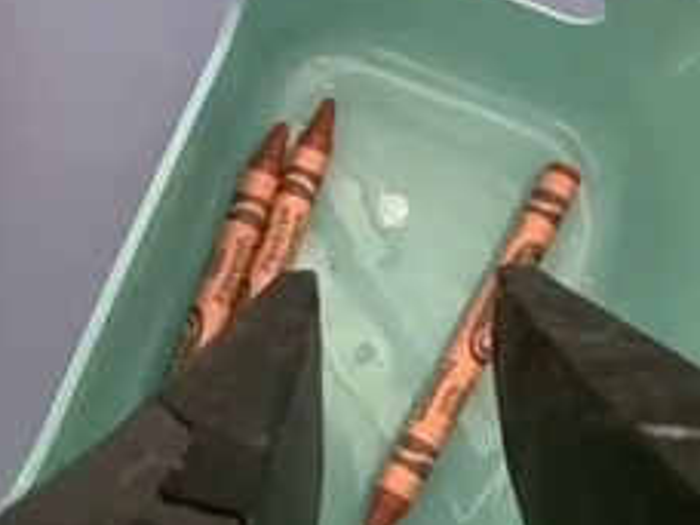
Prompt: Tell me which of the spot at <517, 354> and the spot at <526, 90> sits nearer to the lens.
Options: the spot at <517, 354> | the spot at <526, 90>
Response: the spot at <517, 354>

Prompt: how far the spot at <517, 354> from the spot at <50, 498>
Options: 4.7 centimetres | 8.1 centimetres
Response: 4.7 centimetres

Prompt: Can you tell how far the spot at <191, 7> is from the camera?
Options: 35.0 centimetres | 22.8 centimetres
Response: 22.8 centimetres

Prompt: How distant is the spot at <526, 90> from the spot at <191, 7>?
Options: 7.9 centimetres | 3.9 centimetres | 5.5 centimetres | 2.7 centimetres
Response: 7.9 centimetres

Prompt: Length of the straight line joining the spot at <56, 253> and the spot at <385, 271>?
Options: 7.1 centimetres | 4.8 centimetres | 10.6 centimetres
Response: 7.1 centimetres

